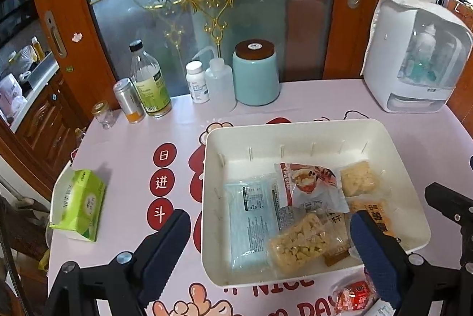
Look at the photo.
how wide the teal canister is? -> 10.0 cm
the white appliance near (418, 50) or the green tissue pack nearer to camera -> The green tissue pack
